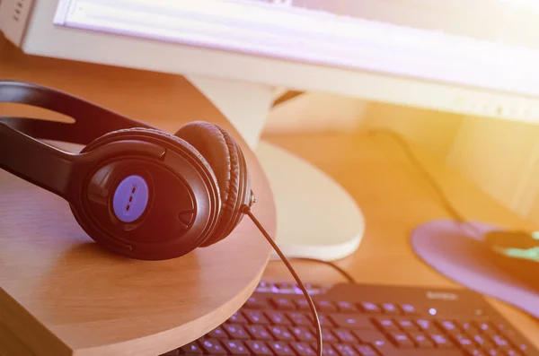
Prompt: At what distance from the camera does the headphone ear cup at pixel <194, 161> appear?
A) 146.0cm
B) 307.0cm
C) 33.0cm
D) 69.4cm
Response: D) 69.4cm

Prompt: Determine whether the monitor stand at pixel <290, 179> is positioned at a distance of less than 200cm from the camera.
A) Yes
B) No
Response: A) Yes

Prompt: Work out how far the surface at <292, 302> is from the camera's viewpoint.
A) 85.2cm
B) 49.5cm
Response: A) 85.2cm

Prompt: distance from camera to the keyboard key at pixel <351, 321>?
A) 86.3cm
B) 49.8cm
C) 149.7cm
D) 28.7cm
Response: A) 86.3cm

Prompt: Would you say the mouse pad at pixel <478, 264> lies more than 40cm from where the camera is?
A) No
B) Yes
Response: B) Yes

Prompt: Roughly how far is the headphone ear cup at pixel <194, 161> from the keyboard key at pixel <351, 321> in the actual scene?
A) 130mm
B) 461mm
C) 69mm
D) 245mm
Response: D) 245mm

